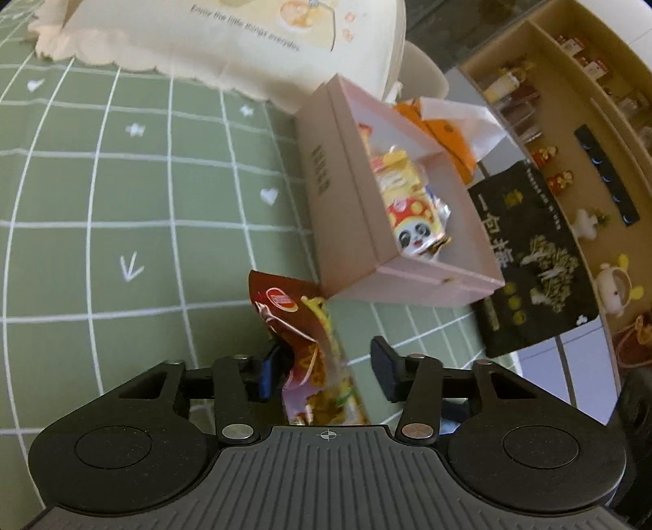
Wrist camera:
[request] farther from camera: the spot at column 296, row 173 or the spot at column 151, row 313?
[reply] the spot at column 296, row 173
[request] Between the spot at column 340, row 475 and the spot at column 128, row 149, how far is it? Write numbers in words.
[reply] twenty centimetres
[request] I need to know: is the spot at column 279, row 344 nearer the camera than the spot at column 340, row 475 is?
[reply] no
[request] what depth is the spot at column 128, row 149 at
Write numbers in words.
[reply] fifteen centimetres
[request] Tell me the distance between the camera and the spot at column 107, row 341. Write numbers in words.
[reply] eleven centimetres
